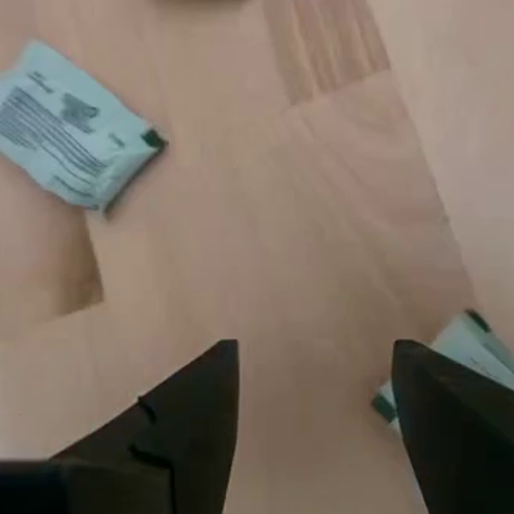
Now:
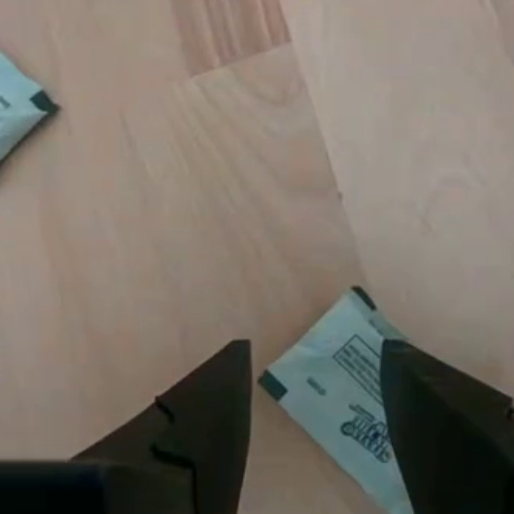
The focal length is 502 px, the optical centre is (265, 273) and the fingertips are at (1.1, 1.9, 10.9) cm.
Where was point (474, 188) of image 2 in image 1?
out of view
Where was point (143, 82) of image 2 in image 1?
[245, 115]
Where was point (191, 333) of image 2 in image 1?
[300, 356]
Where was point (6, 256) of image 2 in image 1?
[123, 283]
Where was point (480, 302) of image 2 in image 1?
out of view
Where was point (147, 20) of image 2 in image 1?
[247, 55]
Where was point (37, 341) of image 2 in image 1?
[153, 362]
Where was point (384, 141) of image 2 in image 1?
[492, 162]
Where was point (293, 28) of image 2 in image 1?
[392, 54]
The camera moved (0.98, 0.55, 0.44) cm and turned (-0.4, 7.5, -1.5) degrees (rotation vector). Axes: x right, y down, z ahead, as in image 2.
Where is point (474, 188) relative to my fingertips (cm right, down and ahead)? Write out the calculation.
Same point in image 1: out of view, so can't triangulate
Depth ≈ 11.4 cm
Right of the camera = (x - centre x) * depth / focal length = (474 - 265) * 11.4 / 502 = 4.7 cm
Down from the camera = (y - centre y) * depth / focal length = (188 - 273) * 11.4 / 502 = -1.9 cm
Offset = (right, down, depth) - fingertips = (4.7, -1.9, 11.4) - (1.1, 1.9, 10.9) = (3.6, -3.8, 0.5) cm
If I closed now, would that point be between the fingertips? no
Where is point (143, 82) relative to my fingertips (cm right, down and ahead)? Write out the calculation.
Same point in image 1: (245, 115)
Lens distortion: small
Without the rotation = (245, 115) rotated by (0.4, -7.5, 1.5) degrees = (183, 108)
Shift in x = 183 - 143 = 40 px
Pixels from centre = 183 - 265 = -82 px
Depth = (focal length * move right - pixels from centre * move ahead) / shift = (502 * 0.98 - (-82) * 0.44) / 40 = (491.96 - (-36.08)) / 40 = 528.04 / 40 = 13.2 cm
Right of the camera = (x - centre x) * depth / focal length = (143 - 265) * 13.2 / 502 = -3.2 cm
Down from the camera = (y - centre y) * depth / focal length = (82 - 273) * 13.2 / 502 = -5.0 cm
Offset = (right, down, depth) - fingertips = (-3.2, -5.0, 13.2) - (1.1, 1.9, 10.9) = (-4.3, -6.9, 2.3) cm
If I closed now, would that point be between the fingertips? no
